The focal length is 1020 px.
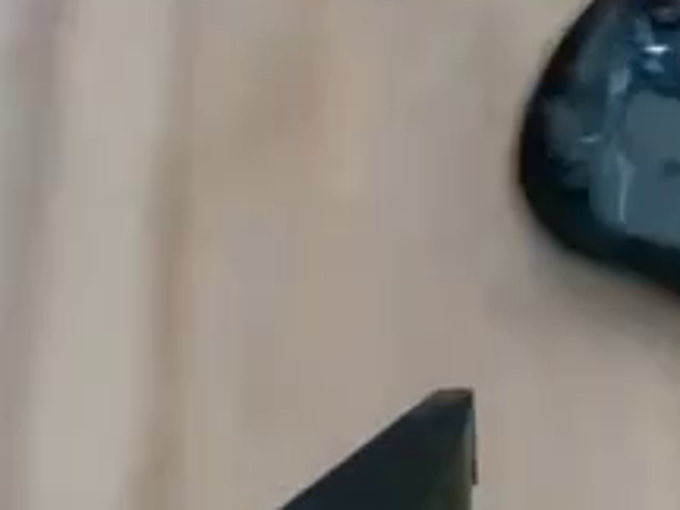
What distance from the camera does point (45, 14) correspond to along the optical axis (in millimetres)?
400

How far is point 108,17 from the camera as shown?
15.31 inches

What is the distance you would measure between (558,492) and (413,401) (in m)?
0.049

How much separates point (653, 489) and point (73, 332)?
0.603 ft

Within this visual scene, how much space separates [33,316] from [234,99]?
0.094m

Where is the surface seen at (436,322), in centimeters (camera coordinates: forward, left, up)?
(29.5, -2.9, -2.0)

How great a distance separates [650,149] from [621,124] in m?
0.011

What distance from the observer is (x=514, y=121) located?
31.5 cm

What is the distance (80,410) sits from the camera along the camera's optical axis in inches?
12.70

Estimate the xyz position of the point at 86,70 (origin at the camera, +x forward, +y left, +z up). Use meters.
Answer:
(0.381, 0.086, 0.065)

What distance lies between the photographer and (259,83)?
0.353 meters

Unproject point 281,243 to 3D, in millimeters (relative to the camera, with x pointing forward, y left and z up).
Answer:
(324, 16, 3)

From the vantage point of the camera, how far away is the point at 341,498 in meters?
0.078

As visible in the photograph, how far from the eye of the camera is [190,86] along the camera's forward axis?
0.363 m

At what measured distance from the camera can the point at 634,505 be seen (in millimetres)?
255

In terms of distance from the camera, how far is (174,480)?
0.992 ft

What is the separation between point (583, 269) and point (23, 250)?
18.4 cm
